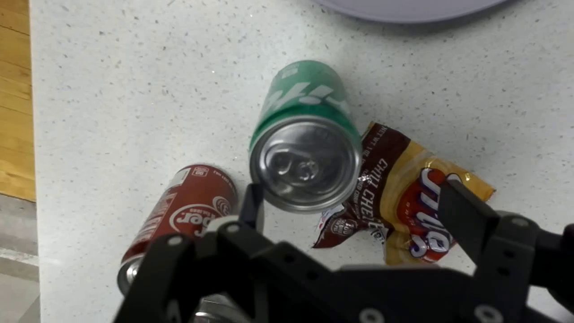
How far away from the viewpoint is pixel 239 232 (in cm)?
10.9

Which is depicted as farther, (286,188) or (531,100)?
(531,100)

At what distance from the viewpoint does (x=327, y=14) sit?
0.218m

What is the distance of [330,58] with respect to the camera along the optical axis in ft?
0.762

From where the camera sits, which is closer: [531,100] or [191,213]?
[191,213]

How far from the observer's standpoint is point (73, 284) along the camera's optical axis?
0.352 meters

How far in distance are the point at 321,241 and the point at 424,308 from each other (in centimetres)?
18.0

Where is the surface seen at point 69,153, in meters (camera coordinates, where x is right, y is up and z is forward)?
(-0.185, 0.003, 0.274)

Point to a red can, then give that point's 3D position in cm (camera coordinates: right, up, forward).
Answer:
(193, 202), at (-6.7, -3.1, 22.7)

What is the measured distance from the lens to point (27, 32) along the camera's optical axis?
3.431ft

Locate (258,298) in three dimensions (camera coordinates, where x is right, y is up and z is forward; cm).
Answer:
(-1.0, -4.2, 9.8)

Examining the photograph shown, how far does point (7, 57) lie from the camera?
3.559 ft

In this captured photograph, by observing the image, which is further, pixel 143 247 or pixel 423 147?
pixel 423 147

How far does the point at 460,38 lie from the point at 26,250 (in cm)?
191.2

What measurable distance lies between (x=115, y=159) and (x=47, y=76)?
7.7 centimetres

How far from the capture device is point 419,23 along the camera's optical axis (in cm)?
20.5

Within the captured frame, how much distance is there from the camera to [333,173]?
15.6 centimetres

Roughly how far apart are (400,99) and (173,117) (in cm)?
17.4
